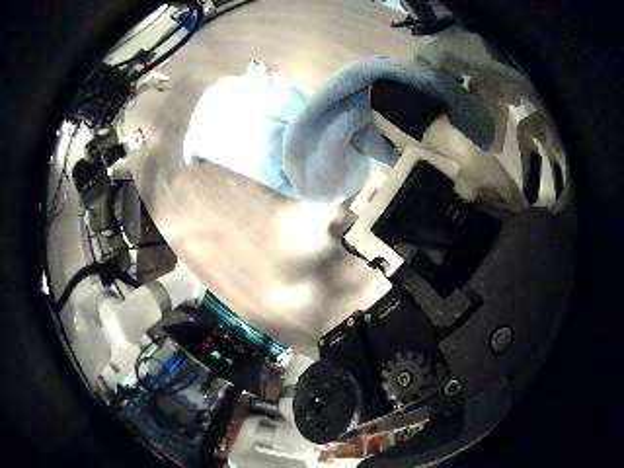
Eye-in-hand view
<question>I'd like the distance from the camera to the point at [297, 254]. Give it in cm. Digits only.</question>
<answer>24.2</answer>
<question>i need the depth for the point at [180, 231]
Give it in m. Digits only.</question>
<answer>0.264</answer>
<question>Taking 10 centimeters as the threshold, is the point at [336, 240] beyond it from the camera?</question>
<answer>yes</answer>
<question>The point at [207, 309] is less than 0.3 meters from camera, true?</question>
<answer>no</answer>
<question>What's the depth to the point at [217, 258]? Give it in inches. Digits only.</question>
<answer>10.3</answer>
